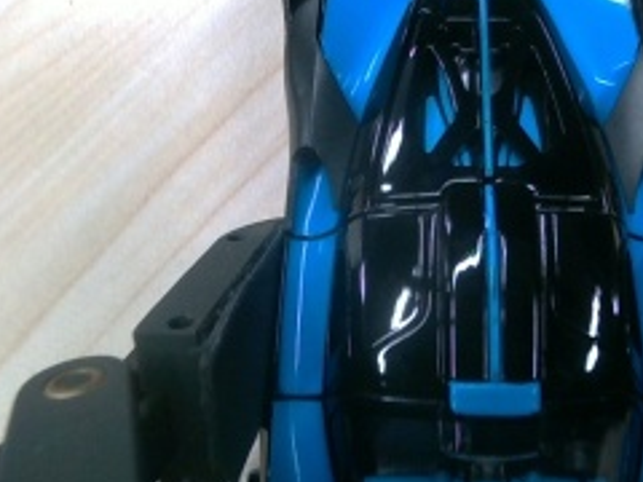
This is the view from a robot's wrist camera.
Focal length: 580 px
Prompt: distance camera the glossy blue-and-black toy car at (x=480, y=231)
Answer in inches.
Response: 2.9 in

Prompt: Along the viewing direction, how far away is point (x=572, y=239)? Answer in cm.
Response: 7.3 cm

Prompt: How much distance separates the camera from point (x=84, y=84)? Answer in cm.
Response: 13.8 cm

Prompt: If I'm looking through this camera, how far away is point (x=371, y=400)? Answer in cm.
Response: 7.5 cm

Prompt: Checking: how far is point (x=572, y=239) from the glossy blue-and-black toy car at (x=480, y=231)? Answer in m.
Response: 0.012 m

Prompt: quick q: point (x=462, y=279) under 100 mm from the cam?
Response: yes

